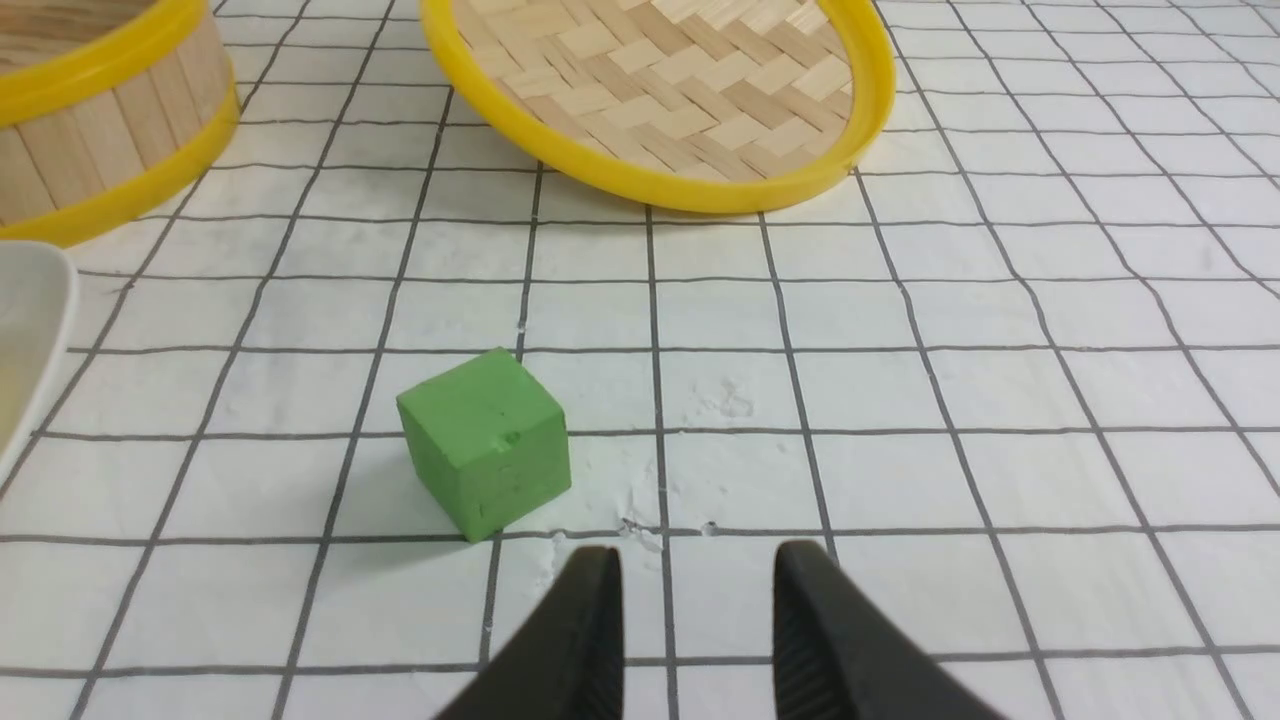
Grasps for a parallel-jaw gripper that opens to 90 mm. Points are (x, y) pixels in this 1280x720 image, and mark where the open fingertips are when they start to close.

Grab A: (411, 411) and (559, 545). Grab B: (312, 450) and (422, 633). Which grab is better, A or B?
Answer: A

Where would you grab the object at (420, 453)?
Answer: [[395, 530], [593, 432]]

